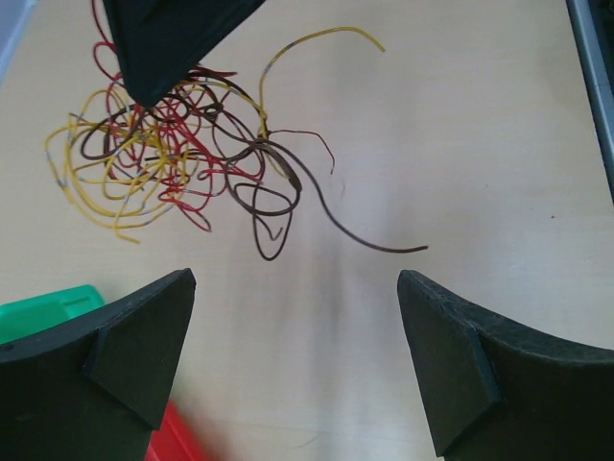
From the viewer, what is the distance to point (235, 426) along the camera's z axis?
0.278m

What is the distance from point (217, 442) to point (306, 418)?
7.1 cm

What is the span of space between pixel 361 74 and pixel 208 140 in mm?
166

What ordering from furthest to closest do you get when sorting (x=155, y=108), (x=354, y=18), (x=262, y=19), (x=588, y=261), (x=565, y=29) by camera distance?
(x=262, y=19), (x=354, y=18), (x=565, y=29), (x=588, y=261), (x=155, y=108)

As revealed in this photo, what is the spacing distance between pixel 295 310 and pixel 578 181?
231 mm

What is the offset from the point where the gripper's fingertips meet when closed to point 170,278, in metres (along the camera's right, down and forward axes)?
(-0.044, -0.001, -0.016)

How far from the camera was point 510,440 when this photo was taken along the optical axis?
0.072 meters

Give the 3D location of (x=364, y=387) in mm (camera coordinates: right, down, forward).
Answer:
(38, 107, 263)

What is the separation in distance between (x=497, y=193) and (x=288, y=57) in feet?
0.834

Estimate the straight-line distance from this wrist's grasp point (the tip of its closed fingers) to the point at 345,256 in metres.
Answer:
0.156

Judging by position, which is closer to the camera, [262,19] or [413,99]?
[413,99]

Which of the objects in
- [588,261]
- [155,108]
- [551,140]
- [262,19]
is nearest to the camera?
[155,108]

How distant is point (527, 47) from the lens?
12.67 inches

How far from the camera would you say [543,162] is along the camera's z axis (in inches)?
11.16

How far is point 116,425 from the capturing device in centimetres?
9.3

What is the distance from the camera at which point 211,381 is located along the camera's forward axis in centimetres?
29.5

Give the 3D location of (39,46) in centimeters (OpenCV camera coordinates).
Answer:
(-39.3, -27.5, 54.1)

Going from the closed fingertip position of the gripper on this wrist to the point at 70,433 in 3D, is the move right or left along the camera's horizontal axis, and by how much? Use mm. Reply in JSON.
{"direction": "left", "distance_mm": 43}

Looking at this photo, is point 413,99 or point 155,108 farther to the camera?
point 413,99

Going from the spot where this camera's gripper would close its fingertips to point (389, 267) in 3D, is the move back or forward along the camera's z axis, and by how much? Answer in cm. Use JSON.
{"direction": "forward", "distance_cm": 13.9}

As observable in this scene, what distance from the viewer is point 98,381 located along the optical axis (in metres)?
0.084

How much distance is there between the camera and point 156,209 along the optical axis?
372 millimetres

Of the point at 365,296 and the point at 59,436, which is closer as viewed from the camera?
the point at 59,436

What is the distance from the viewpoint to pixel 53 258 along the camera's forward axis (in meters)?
0.388

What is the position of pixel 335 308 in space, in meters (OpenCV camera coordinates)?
(0.020, 0.056, 0.289)

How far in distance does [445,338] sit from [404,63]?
31.8 cm

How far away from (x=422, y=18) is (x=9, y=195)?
0.503 m
